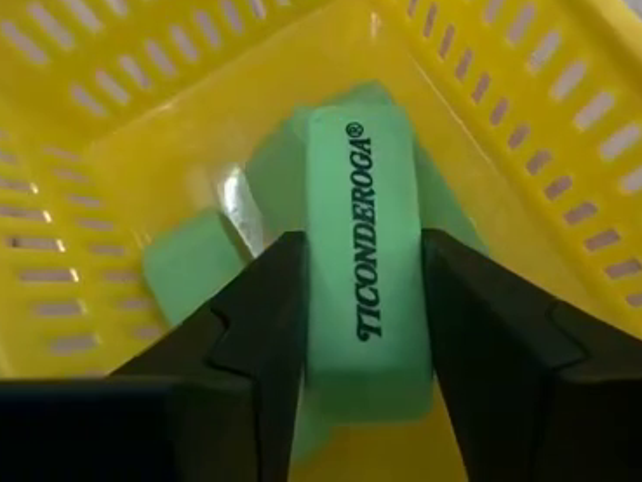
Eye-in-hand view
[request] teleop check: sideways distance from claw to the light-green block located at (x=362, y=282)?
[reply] The lateral move that lines the hand up with the light-green block located at (x=362, y=282) is 0.1 inches left.
